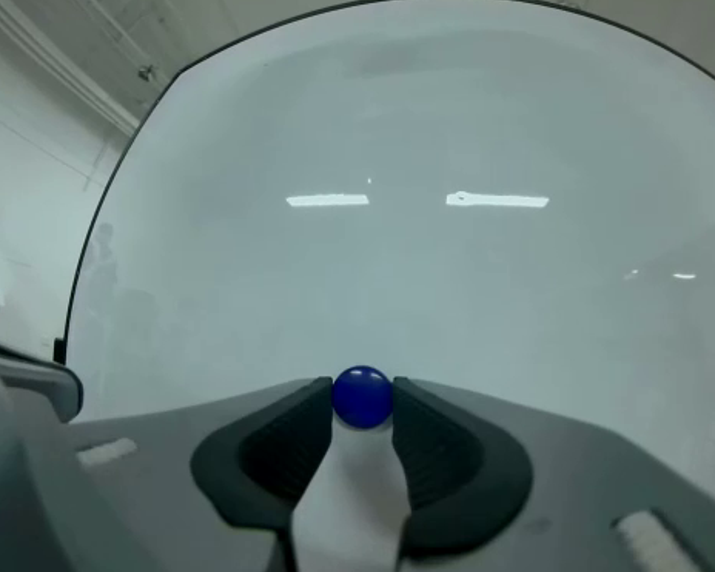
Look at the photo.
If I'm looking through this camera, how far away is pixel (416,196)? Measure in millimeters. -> Somewhere near 120 mm.
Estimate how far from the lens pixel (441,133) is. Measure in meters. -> Roughly 0.123 m from the viewpoint.
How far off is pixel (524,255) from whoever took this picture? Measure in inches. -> Estimated at 3.9 in.
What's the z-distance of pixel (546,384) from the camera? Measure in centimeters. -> The camera is 8.8 cm from pixel (546,384).
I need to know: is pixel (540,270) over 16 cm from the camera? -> No
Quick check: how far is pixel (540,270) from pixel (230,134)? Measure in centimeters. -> Approximately 26.1 cm.
